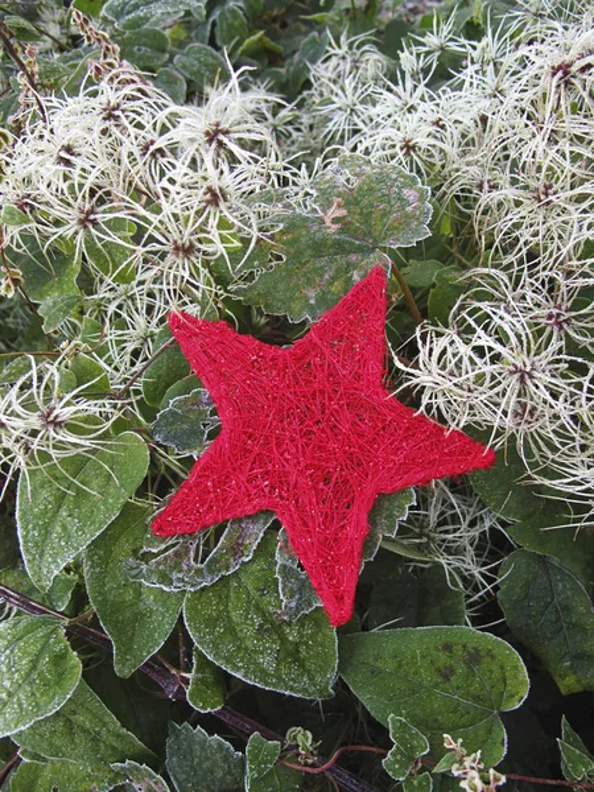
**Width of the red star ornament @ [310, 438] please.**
around 11.0 cm

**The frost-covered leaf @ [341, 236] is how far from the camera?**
around 43.4 cm

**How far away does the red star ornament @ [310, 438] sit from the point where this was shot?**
around 40.6 cm

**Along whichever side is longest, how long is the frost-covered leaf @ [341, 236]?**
around 7.4 cm

